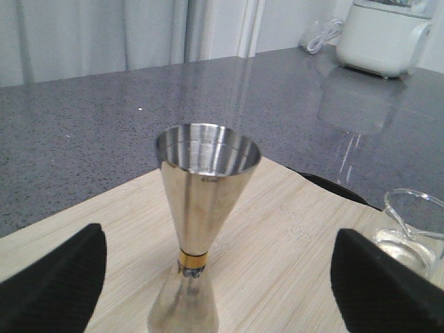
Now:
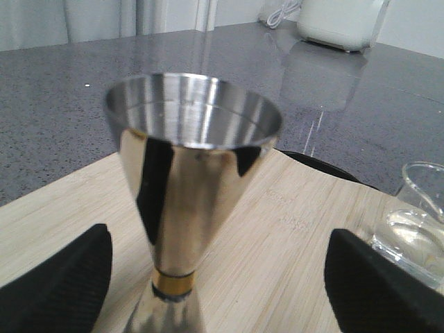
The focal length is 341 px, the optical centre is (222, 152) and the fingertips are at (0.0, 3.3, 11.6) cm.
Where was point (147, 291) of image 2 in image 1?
[174, 265]
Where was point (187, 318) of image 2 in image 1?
[199, 286]
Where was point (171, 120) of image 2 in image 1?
[194, 152]
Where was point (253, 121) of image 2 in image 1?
[245, 155]
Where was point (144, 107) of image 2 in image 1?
[178, 145]
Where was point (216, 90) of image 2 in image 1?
[223, 134]
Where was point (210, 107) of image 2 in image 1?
[219, 145]
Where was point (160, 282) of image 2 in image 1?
[183, 259]
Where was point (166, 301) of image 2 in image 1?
[186, 272]
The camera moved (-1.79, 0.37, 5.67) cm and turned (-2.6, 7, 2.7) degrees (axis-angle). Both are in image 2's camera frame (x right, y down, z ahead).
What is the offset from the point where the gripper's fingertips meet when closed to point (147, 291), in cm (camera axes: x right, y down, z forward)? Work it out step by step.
In image 1: (174, 265)
Lens distortion: small
Corrected for the turn = (174, 265) rotated by (2.6, -7, -2.7) degrees = (137, 254)
Disparity in y = 254 − 291 = -37 px
Pixels from centre = 254 − 152 = 102 px
Depth = (focal length × move down − pixels from centre × move ahead) ÷ disparity = (341 × 0.37 − 102 × 5.67) ÷ (-37) = (126.17 − 578.34) ÷ (-37) = -452.17 ÷ (-37) = 12.2 cm
Right of the camera = (x − centre x) × depth ÷ focal length = (147 − 222) × 12.2 ÷ 341 = -2.7 cm
Down from the camera = (y − centre y) × depth ÷ focal length = (291 − 152) × 12.2 ÷ 341 = 5.0 cm
From the fingertips = (right, down, depth) − fingertips = (-2.7, 5.0, 12.2) − (0.0, 3.3, 11.6) = (-2.7, 1.7, 0.6) cm
Would the fingertips close on that exact spot? no
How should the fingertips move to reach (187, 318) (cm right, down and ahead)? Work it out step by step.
In image 1: (199, 286)
Lens distortion: small
Corrected for the turn = (199, 286) rotated by (2.6, -7, -2.7) degrees = (163, 272)
Disparity in y = 272 − 318 = -46 px
Pixels from centre = 272 − 152 = 120 px
Depth = (focal length × move down − pixels from centre × move ahead) ÷ disparity = (341 × 0.37 − 120 × 5.67) ÷ (-46) = (126.17 − 680.4) ÷ (-46) = -554.23 ÷ (-46) = 12.0 cm
Right of the camera = (x − centre x) × depth ÷ focal length = (187 − 222) × 12.0 ÷ 341 = -1.2 cm
Down from the camera = (y − centre y) × depth ÷ focal length = (318 − 152) × 12.0 ÷ 341 = 5.8 cm
From the fingertips = (right, down, depth) − fingertips = (-1.2, 5.8, 12.0) − (0.0, 3.3, 11.6) = (-1.2, 2.5, 0.4) cm
Would the fingertips close on that exact spot? no
